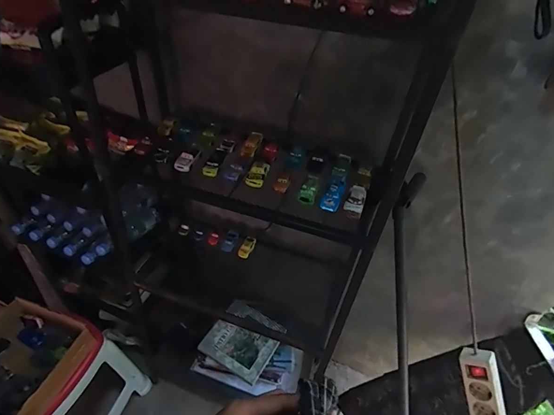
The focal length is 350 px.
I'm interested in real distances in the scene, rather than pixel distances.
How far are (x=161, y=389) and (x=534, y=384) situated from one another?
1256mm

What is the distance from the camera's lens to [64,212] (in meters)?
1.041

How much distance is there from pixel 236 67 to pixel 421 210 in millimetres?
577

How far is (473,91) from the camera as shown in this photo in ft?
2.182

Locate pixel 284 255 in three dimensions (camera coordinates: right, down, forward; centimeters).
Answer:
(2.4, 15.9, 114.6)

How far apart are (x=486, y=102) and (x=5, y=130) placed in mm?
1145

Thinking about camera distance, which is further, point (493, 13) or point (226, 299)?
point (226, 299)

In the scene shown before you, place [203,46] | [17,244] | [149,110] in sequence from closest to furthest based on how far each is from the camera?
[203,46]
[149,110]
[17,244]

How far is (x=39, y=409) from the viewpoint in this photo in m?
0.850

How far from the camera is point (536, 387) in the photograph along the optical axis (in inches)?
36.10

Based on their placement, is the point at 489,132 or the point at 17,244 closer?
the point at 489,132

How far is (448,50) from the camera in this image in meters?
0.422

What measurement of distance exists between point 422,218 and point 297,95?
0.431m

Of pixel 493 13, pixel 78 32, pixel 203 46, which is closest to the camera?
pixel 493 13

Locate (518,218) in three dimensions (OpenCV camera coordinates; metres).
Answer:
(0.541, 0.025, 0.794)

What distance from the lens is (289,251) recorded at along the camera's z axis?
112.8cm

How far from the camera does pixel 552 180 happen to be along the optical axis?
716 mm

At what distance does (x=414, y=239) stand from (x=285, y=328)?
2.031 feet

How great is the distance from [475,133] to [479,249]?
32.2 centimetres

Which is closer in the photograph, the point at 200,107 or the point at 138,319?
the point at 200,107

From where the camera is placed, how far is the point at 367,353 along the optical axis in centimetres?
141.9

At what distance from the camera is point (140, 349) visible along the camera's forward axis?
1354 mm

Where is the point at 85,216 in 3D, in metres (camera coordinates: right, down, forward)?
(-0.573, 0.027, 1.017)
